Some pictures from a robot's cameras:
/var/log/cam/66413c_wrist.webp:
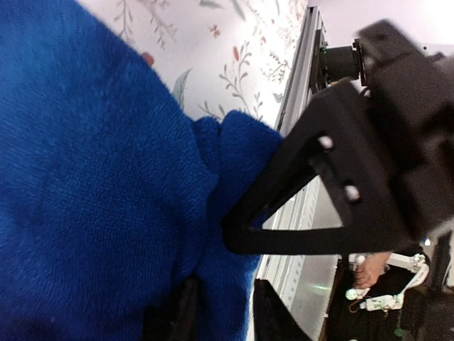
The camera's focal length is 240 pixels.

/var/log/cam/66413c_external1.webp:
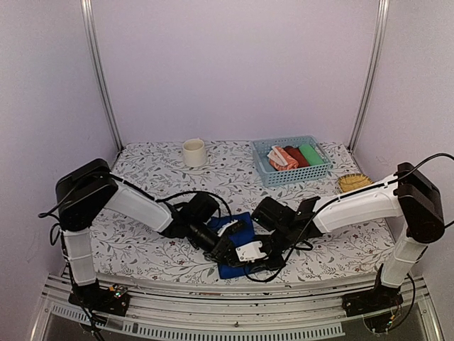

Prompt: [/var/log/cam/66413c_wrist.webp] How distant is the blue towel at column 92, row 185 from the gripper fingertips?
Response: 0.068m

